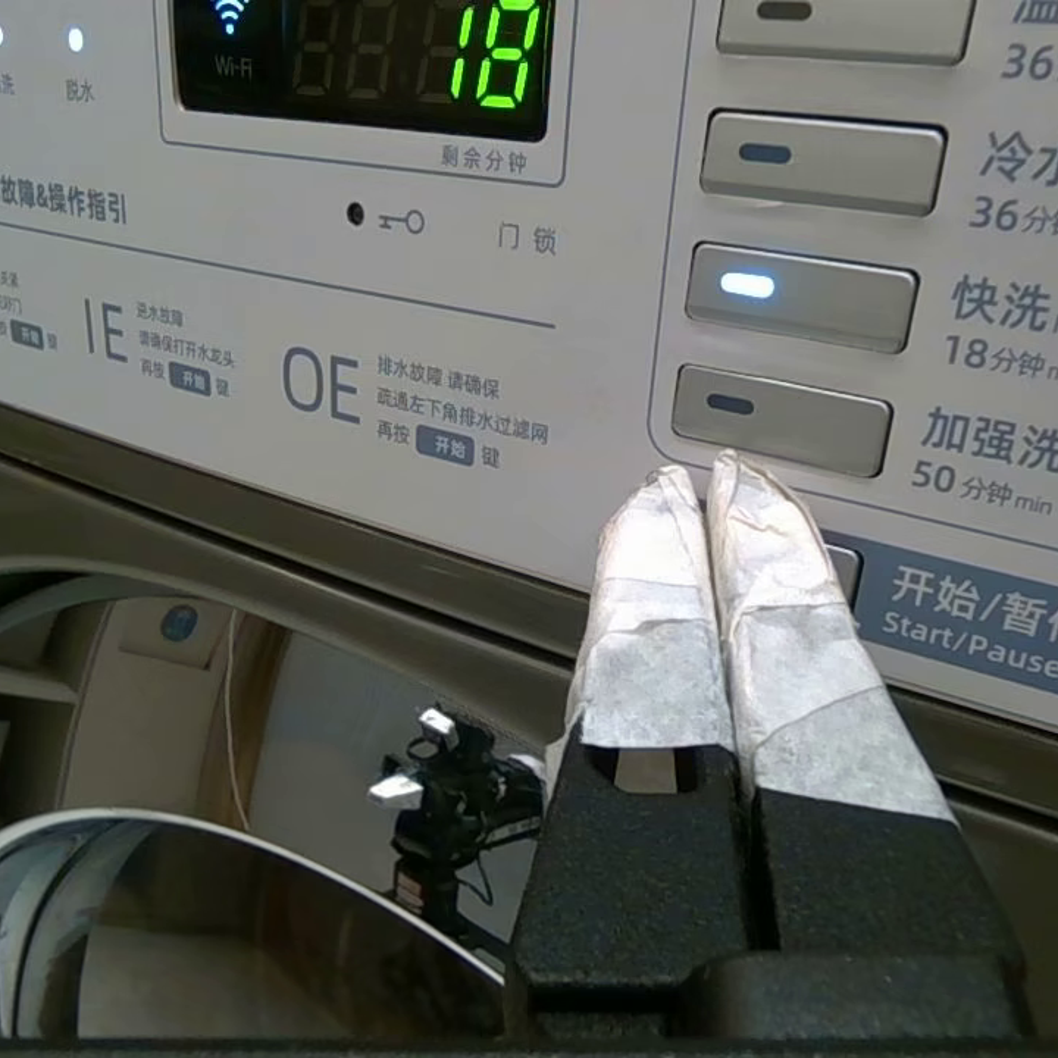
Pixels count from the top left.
### Guess the length of the fast-wash button at (820, 428). (in cm) Return JSON.
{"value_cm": 3.3}

### 2.6 centimeters wide hole, the fast-wash button at (820, 428) pass or not
Return JSON.
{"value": true}

### The display at (390, 63) is how far from the fast-wash button at (820, 428), in cm? Return JSON.
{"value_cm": 9.3}

